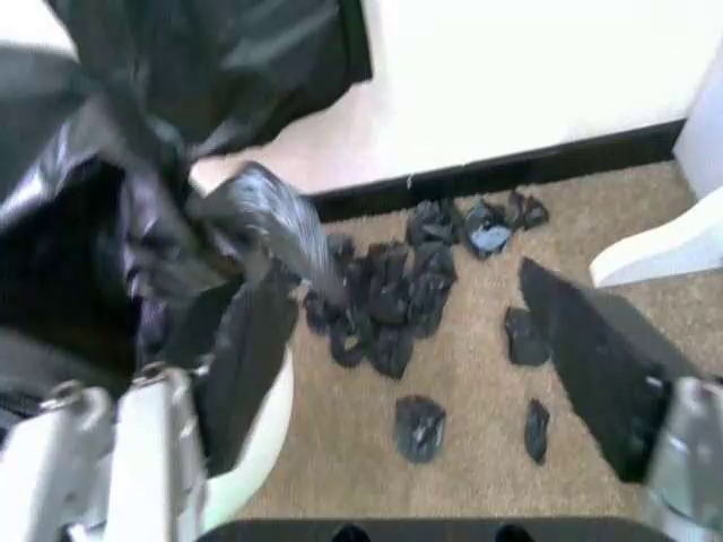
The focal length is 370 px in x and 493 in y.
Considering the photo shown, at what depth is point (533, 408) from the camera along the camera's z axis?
16.80 inches

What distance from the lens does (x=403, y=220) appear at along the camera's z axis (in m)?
0.586

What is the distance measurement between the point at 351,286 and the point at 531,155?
0.295 m

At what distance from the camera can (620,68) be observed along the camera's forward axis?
42.9cm

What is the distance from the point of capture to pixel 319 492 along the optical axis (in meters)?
0.458

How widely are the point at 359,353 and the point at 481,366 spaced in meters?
0.164

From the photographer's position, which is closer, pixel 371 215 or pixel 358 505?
pixel 358 505

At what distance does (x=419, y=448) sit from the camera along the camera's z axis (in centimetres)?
44.3

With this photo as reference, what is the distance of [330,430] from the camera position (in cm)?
48.8

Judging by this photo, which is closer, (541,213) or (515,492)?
(515,492)

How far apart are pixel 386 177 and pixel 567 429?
0.340 meters

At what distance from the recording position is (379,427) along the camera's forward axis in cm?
47.3

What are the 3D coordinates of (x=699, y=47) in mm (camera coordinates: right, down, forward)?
(389, -190, 413)

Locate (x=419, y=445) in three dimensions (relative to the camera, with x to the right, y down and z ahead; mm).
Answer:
(77, 157, 444)

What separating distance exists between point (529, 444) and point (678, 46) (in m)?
0.376

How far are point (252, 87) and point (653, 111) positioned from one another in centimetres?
50.1

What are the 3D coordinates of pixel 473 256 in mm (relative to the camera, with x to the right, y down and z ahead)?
(171, -17, 535)

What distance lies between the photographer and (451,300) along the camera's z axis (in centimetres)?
51.8

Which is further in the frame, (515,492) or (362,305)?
(362,305)

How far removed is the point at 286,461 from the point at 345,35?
0.391m

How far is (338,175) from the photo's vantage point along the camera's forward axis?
1.814ft
